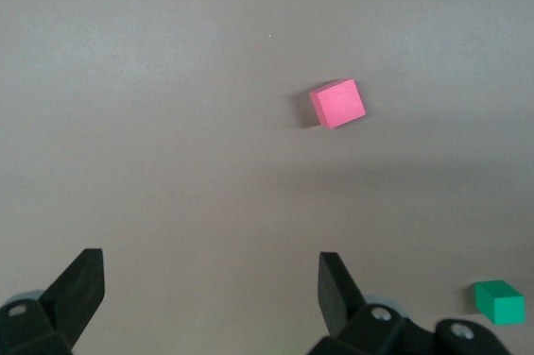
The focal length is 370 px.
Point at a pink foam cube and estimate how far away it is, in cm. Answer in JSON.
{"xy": [337, 101], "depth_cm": 55.5}
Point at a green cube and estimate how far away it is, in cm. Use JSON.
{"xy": [499, 300], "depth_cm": 60.7}
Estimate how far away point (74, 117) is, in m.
0.623
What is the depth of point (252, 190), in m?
0.636
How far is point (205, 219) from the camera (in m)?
0.645
